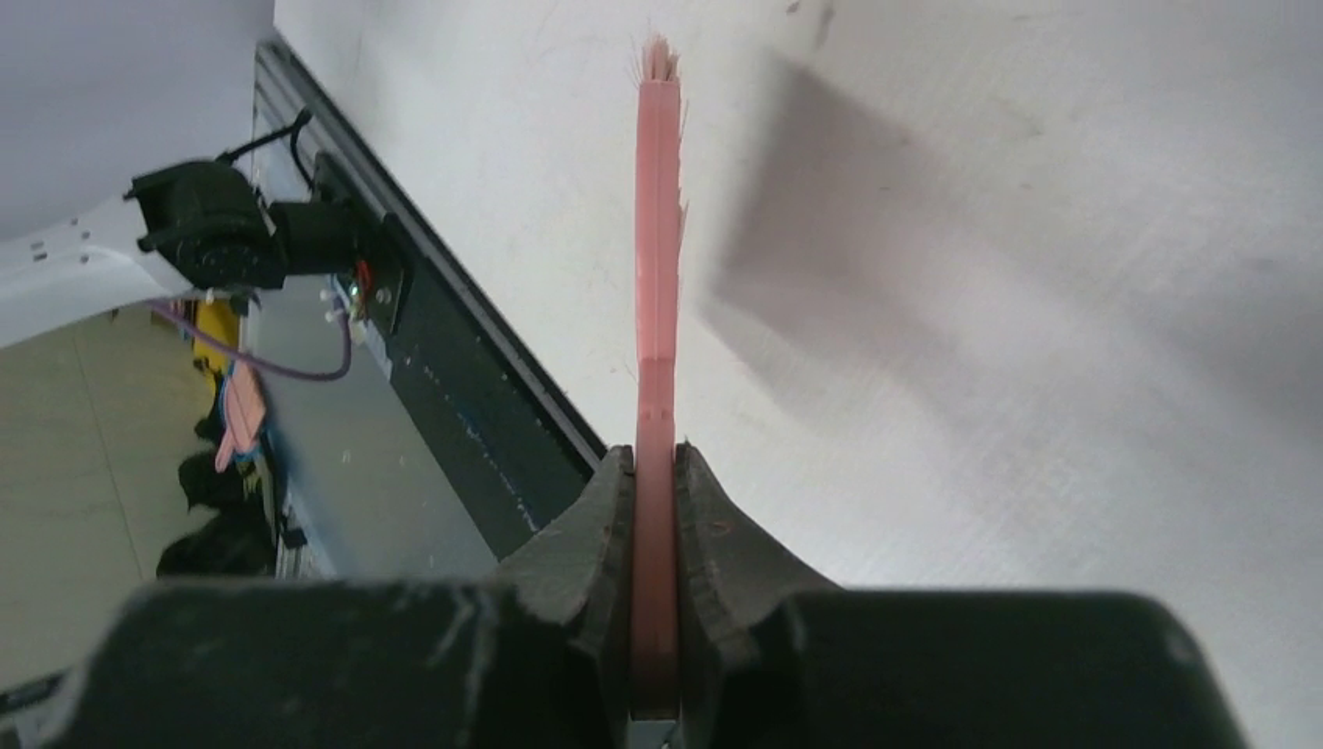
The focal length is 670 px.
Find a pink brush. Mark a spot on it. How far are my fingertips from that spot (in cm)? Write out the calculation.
Where the fingertips would meet: pixel (649, 451), depth ~ 14.9 cm
Pink brush: pixel (241, 397), depth ~ 92.6 cm
Forward = object depth - fingertip depth = 92.6 - 14.9 = 77.7 cm
Right of the fingertips ~ -57.1 cm
Down from the fingertips ~ 1.9 cm
Straight-line distance = sqrt(forward**2 + right**2 + down**2) = sqrt(77.7**2 + (-57.1)**2 + 1.9**2) = 96.4 cm
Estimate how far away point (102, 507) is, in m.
2.467
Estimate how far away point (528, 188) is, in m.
0.399
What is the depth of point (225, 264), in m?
0.500
